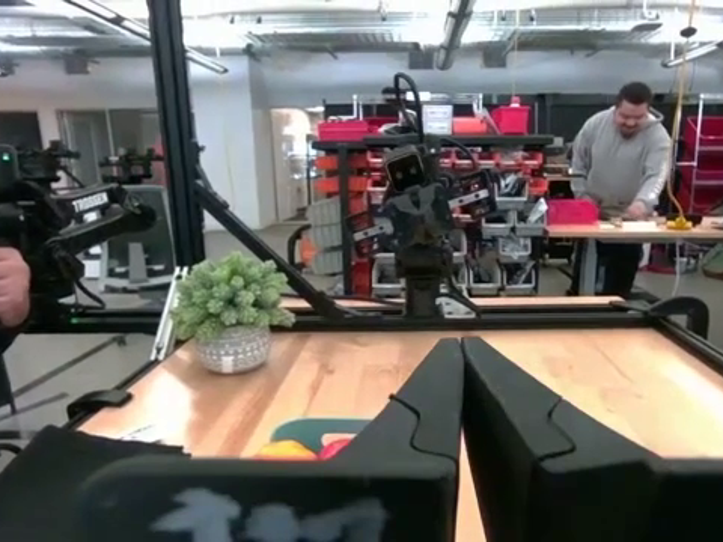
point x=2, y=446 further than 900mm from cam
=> No
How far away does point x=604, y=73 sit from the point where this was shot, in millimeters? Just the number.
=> 4619
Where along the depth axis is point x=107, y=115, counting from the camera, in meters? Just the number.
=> 5.125
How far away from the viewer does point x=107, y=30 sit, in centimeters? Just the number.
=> 492.4
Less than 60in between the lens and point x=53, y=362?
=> No
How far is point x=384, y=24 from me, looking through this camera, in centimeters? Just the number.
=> 470.6
